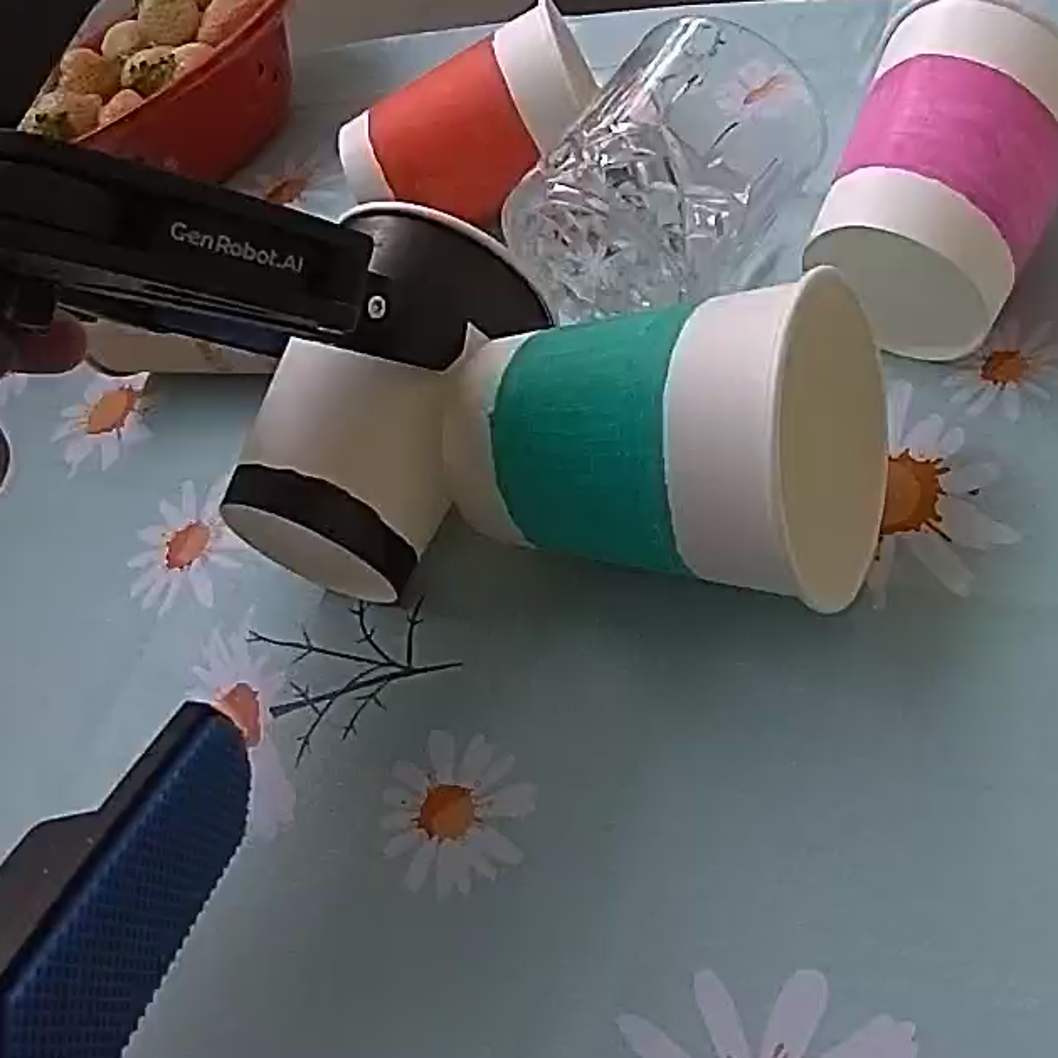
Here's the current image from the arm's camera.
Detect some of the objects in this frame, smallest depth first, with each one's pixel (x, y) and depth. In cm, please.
- green striped paper cup: [735, 439]; 20.0 cm
- clear plastic cup: [695, 165]; 28.3 cm

